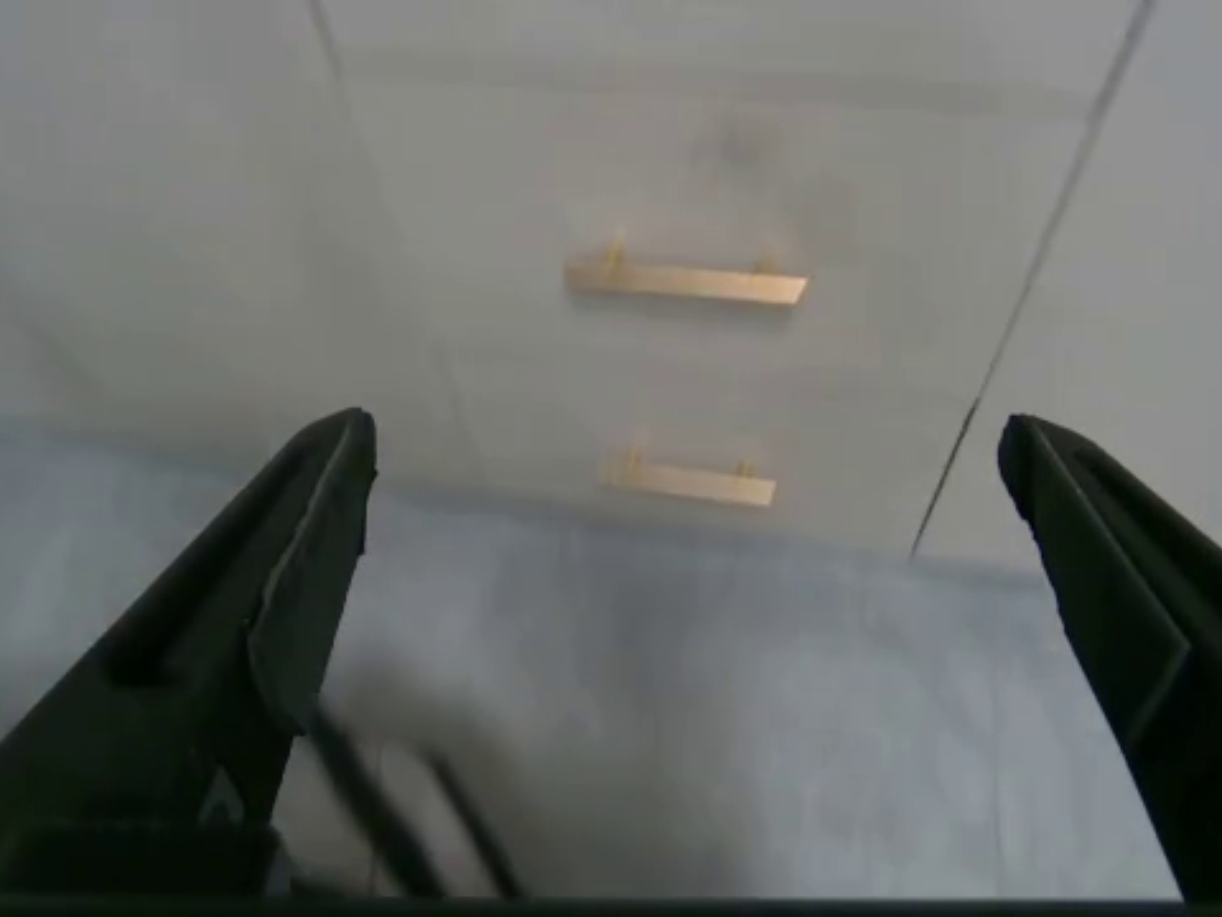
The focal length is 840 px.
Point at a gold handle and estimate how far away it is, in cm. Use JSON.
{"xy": [734, 487], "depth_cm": 70.6}
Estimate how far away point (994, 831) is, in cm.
73.2
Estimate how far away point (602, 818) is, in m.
0.768
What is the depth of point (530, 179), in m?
0.502
